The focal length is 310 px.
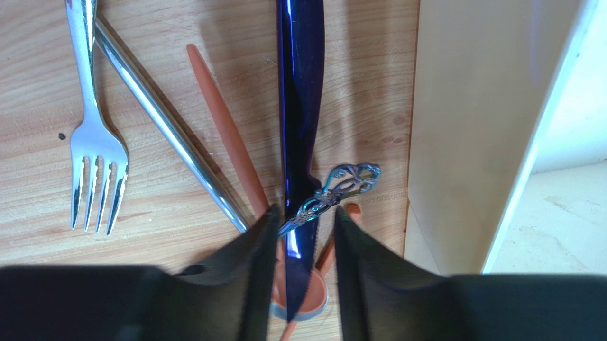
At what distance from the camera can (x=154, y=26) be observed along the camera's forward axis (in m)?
0.11

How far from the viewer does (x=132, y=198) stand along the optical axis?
0.16m

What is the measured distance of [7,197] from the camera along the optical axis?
0.15 m

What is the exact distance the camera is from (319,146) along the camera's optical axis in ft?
0.48

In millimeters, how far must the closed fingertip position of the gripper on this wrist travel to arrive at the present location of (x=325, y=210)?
15

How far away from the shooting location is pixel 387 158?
154 millimetres

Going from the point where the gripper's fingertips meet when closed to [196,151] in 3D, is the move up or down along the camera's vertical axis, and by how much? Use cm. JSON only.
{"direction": "up", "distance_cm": 2.9}

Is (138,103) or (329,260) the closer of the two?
(138,103)

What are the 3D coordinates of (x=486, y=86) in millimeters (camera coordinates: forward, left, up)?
(74, -44, 21)

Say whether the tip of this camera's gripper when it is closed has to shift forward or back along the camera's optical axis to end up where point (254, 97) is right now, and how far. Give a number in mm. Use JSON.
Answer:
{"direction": "back", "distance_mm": 22}

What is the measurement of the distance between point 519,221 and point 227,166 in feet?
0.46

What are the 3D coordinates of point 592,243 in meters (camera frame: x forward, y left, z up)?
(0.129, -0.121, -0.029)

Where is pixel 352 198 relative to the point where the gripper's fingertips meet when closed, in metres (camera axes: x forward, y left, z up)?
(0.021, -0.025, 0.005)

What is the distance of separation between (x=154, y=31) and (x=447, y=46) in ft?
0.32

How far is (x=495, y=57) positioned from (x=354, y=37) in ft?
0.19

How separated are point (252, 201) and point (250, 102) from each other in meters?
0.05

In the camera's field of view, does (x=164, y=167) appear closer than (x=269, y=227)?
No

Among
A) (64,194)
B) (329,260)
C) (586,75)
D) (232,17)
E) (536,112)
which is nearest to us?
(536,112)

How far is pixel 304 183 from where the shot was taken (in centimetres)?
14.9

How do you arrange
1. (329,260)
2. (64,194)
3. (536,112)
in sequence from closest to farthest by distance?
(536,112) < (64,194) < (329,260)

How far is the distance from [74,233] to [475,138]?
20.2cm

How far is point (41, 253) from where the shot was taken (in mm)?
180

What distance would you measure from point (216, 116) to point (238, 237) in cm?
5.6

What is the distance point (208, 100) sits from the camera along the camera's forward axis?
0.12m

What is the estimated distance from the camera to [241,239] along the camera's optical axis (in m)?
0.10

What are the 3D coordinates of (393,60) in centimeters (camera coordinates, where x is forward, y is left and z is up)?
(12.2, -3.4, 4.5)

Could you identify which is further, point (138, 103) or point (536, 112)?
point (138, 103)
